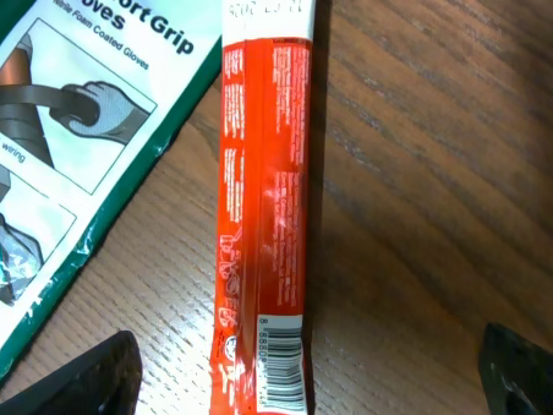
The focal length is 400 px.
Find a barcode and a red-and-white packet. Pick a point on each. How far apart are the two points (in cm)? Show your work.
Barcode: at (279, 348), depth ≈ 11.9 cm
Red-and-white packet: at (258, 393), depth ≈ 12.1 cm
Gap in the image plane ≈ 1.6 cm
Depth gap = 12.1 - 11.9 = 0.2 cm
Straight-line distance = sqrt(gap in the image plane^2 + depth gap^2) = sqrt(1.6^2 + 0.2^2) = 1.6 cm
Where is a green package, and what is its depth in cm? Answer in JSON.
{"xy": [63, 85], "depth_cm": 13.0}
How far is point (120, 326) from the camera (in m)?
0.138
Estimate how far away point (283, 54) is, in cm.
11.7
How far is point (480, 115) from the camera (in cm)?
12.2
